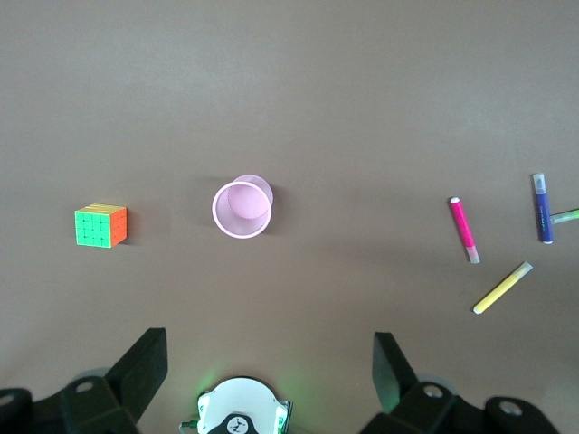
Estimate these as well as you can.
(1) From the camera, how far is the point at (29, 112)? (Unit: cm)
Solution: 60.4 cm
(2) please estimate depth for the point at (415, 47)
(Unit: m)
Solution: 0.558 m
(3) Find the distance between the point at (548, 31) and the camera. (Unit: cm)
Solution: 54.5 cm
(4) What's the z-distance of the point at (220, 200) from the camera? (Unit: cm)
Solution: 55.9 cm
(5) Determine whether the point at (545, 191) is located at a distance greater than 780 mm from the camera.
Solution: No
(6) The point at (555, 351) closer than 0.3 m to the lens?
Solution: No
